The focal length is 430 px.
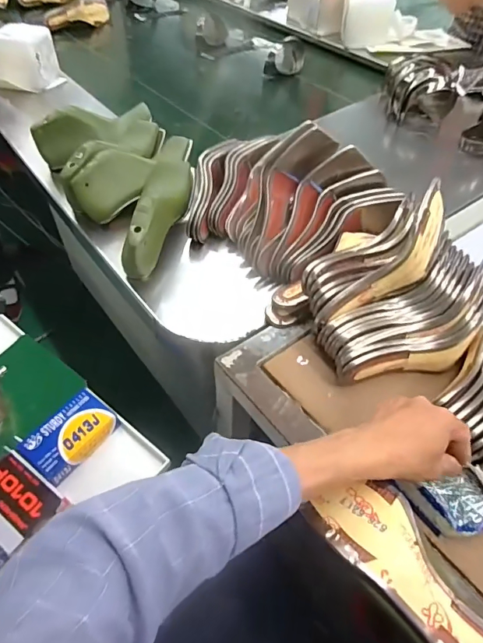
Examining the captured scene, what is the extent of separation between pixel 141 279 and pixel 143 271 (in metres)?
0.017

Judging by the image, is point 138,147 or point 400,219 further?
point 138,147

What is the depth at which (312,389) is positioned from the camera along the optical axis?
1.765ft

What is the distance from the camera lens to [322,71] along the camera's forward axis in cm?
126.2

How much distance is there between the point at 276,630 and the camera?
0.550 m

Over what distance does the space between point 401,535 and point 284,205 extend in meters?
0.483

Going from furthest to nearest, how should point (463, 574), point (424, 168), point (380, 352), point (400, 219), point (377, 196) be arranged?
point (424, 168) → point (377, 196) → point (400, 219) → point (380, 352) → point (463, 574)

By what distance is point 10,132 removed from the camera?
1075 millimetres

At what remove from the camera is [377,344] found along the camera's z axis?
527 mm

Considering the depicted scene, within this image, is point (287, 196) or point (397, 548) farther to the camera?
point (287, 196)

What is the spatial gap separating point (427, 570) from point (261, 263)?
1.414 feet

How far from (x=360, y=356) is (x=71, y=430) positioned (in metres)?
0.379

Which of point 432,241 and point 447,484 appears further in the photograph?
point 432,241

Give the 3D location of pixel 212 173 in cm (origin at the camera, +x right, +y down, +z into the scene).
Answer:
(-5.1, -24.8, 73.2)

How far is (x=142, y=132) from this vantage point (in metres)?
0.819

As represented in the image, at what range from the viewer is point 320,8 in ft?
4.151

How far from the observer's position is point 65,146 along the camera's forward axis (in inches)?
33.05

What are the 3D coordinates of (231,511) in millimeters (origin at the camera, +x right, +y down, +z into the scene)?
(-8, 134, 301)

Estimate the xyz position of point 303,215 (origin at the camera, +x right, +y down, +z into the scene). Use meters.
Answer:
(0.092, -0.161, 0.675)

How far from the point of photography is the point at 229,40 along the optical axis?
1.394 metres

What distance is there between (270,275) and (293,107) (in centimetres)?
86.1

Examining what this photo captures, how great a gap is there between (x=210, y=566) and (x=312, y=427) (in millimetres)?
245

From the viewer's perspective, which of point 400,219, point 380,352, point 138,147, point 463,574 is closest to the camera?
point 463,574
